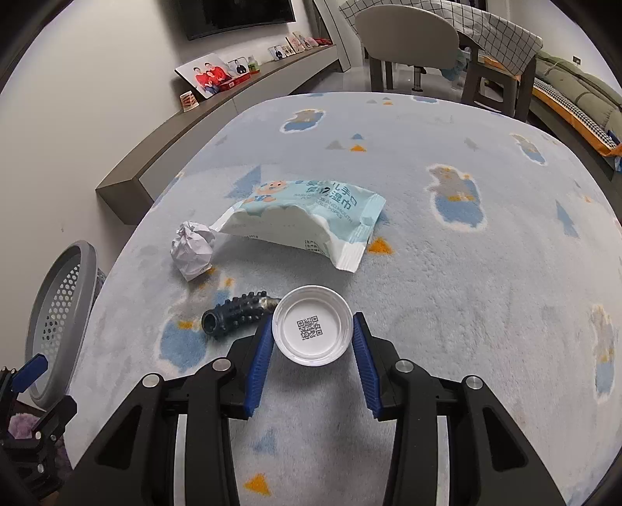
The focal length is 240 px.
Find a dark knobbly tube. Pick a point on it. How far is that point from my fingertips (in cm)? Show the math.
Where the fingertips would meet: pixel (314, 331), depth ≈ 12.9 cm
Dark knobbly tube: pixel (237, 313), depth ≈ 13.8 cm
Forward = object depth - fingertip depth = 13.8 - 12.9 = 0.9 cm
Right of the fingertips ≈ -4.6 cm
Down from the fingertips ≈ -0.8 cm
Straight-line distance = √(forward² + right² + down²) = √(0.9² + (-4.6)² + (-0.8)²) = 4.8 cm
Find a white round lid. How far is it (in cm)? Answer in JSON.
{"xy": [311, 331], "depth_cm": 12.0}
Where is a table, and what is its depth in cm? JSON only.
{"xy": [466, 272], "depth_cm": 13.9}
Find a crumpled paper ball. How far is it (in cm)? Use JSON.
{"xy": [193, 249], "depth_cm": 16.1}
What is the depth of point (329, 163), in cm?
22.6
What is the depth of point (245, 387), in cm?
7.0
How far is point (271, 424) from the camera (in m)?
0.110
